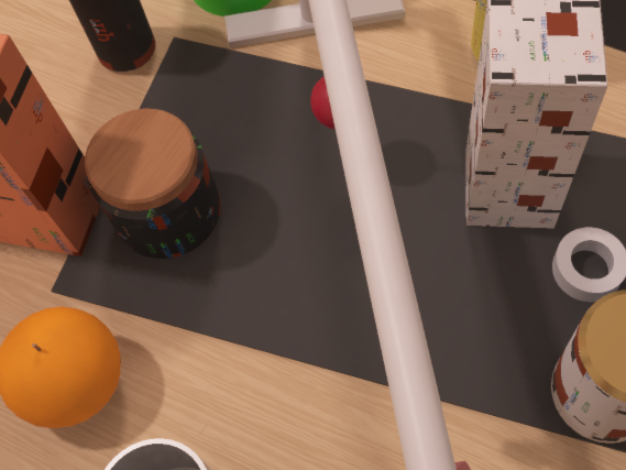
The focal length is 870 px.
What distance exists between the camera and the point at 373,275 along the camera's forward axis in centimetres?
46.5

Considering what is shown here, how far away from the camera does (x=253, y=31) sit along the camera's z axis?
2.533 feet

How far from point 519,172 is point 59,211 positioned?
334mm

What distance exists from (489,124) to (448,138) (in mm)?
170

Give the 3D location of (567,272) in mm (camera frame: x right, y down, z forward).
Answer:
(189, 28, 640)

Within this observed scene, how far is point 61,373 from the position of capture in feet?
1.92

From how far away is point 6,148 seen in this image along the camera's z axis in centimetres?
56.1

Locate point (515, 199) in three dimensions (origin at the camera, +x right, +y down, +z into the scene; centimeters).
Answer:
(15.0, -2.6, 63.8)

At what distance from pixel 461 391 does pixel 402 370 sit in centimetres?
20.5

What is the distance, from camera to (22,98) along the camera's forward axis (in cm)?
56.9

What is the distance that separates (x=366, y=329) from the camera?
2.147ft

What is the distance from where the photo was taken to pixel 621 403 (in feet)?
1.69

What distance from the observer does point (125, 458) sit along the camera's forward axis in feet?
1.83

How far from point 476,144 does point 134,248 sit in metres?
0.27

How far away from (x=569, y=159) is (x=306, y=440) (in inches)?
10.62

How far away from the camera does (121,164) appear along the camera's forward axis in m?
0.62

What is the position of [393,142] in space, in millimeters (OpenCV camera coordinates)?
(67, -77, 722)
